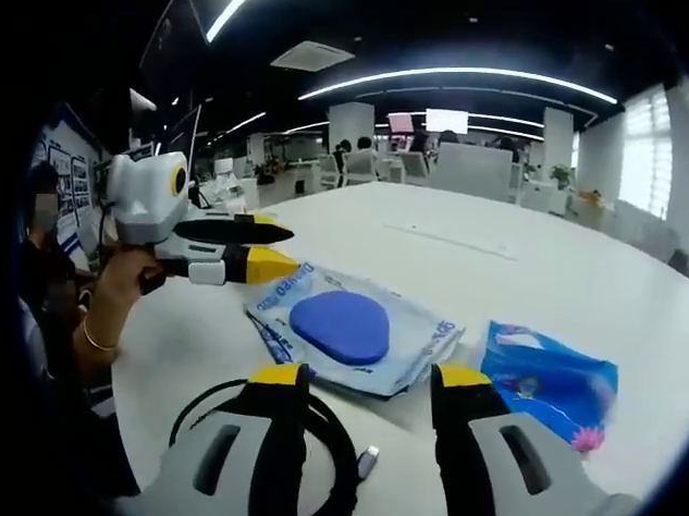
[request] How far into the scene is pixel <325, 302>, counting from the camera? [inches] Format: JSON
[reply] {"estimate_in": 9.5}
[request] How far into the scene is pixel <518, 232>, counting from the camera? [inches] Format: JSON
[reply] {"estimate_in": 17.9}
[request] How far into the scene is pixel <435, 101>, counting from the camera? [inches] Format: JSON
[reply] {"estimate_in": 143.9}
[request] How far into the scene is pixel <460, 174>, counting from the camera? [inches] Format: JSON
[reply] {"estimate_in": 45.5}
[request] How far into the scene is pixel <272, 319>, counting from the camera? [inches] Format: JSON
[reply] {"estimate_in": 9.1}
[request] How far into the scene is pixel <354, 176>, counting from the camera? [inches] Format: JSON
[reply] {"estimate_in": 116.0}
